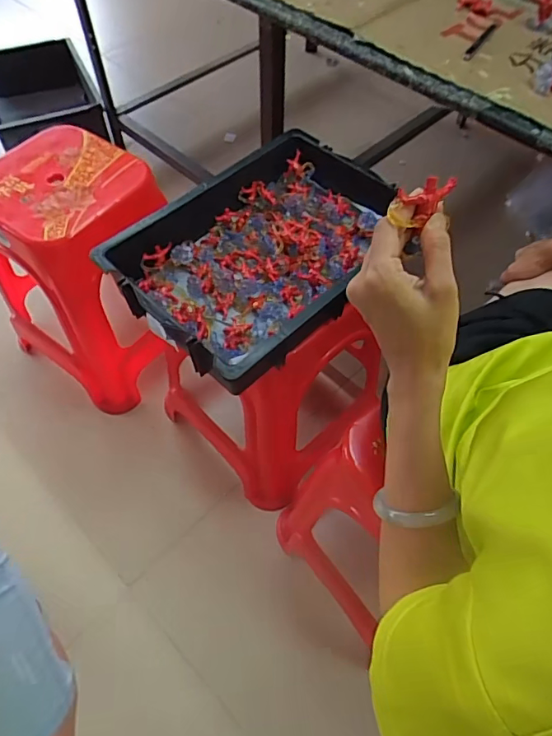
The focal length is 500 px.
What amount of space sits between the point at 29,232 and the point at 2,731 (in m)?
0.748

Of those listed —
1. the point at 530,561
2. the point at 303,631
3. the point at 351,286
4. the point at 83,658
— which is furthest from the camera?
the point at 303,631

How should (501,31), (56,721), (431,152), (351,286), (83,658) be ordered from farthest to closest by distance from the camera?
(431,152) → (83,658) → (501,31) → (56,721) → (351,286)

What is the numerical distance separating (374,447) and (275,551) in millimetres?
575

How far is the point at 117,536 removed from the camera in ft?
3.677

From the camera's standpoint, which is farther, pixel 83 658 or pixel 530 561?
pixel 83 658

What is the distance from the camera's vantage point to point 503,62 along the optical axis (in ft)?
2.467

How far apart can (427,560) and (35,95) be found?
7.346ft

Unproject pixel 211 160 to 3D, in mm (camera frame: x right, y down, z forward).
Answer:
(-238, -764, 1847)

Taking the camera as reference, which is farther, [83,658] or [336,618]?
[336,618]

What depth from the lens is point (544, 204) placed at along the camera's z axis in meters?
1.719

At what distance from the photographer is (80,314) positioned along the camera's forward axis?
104.5 centimetres

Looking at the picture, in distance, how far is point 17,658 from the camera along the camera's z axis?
642 millimetres

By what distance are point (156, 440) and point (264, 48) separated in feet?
3.003

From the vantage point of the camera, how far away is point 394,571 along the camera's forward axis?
1.201 ft

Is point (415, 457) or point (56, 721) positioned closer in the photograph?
point (415, 457)

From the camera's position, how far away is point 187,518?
1.153 meters

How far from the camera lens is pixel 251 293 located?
787mm

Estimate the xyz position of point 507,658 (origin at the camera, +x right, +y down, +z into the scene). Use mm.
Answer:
(78, 98, 170)

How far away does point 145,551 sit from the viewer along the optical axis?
111.0cm

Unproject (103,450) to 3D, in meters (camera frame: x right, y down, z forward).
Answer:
(-0.415, 0.199, 1.205)

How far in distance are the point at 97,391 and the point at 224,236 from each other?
21.62 inches

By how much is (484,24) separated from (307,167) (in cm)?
35.5
